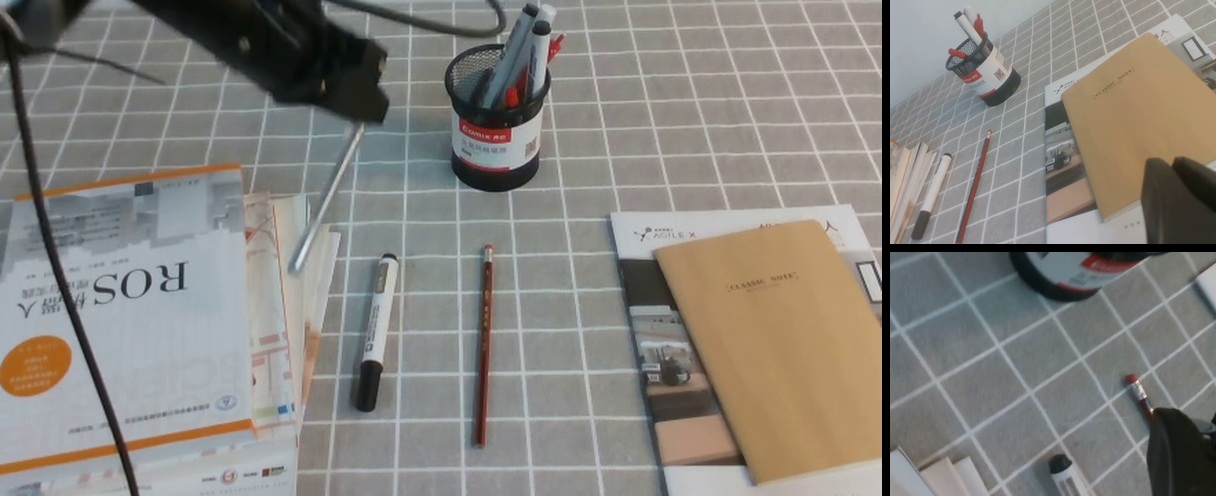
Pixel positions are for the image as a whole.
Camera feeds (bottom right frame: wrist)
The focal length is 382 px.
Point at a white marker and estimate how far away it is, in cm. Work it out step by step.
Pixel: (1067, 479)
Edge pixels: (1057, 488), (1080, 477)
Size in the image = √((1080 − 1057)² + (488 − 477)²) = 25 px
Actual size ≈ 1.6 cm
Depth = focal length × actual size / size in the image = 382 × 1.6 / 25 = 24.4 cm
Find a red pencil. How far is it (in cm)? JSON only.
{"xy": [1140, 394], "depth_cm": 28.2}
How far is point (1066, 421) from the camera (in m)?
0.263
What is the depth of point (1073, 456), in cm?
26.0
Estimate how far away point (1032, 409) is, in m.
0.255
